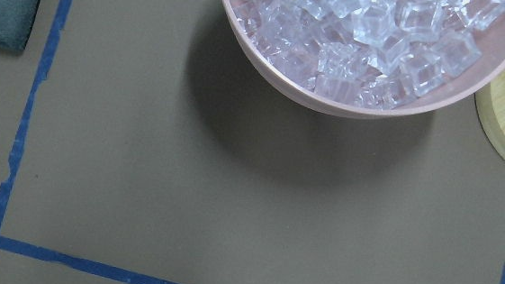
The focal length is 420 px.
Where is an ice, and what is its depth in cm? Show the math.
Location: (457, 50)
Endpoints: (446, 33), (466, 68)
Size in pixels = sqrt((466 - 446)**2 + (68 - 33)**2) = 40 px
Actual size ~ 2.8 cm
Depth = focal length * actual size / size in pixels = 420 * 2.8 / 40 = 29.4 cm
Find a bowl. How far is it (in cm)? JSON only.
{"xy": [490, 41], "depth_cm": 27.3}
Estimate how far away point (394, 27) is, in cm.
28.6
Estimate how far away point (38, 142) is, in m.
0.329
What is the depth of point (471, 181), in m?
0.336
